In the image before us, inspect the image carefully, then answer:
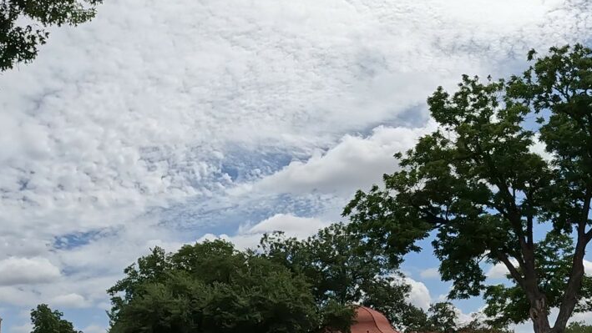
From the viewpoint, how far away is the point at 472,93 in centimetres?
3477

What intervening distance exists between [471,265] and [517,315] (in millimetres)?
5911

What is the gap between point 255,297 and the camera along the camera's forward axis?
139 ft

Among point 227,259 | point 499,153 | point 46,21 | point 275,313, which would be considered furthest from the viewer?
point 227,259

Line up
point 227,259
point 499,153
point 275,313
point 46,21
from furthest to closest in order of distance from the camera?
1. point 227,259
2. point 275,313
3. point 499,153
4. point 46,21

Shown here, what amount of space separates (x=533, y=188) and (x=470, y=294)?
18.9 ft

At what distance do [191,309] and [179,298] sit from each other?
47.3 inches

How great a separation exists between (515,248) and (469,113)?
6248mm

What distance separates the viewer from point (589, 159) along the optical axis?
32408mm

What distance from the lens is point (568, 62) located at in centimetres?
3353

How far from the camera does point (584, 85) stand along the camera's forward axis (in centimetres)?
3287

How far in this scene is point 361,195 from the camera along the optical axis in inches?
1447

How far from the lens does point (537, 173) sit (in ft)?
109

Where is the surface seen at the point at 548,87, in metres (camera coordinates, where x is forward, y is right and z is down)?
(33.58, 10.34, -3.22)

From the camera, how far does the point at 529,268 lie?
34366 mm

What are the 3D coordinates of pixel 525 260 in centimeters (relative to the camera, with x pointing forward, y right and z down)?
(3457, 974, 400)

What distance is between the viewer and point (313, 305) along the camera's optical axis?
44068 millimetres

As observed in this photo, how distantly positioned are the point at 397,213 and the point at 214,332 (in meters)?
13.2

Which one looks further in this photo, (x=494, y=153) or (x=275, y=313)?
(x=275, y=313)

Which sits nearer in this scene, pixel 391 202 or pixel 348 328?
pixel 391 202

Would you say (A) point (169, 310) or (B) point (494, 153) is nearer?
(B) point (494, 153)

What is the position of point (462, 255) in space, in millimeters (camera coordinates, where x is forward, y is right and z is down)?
(34827, 7079, 3806)

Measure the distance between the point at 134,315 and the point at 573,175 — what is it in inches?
944
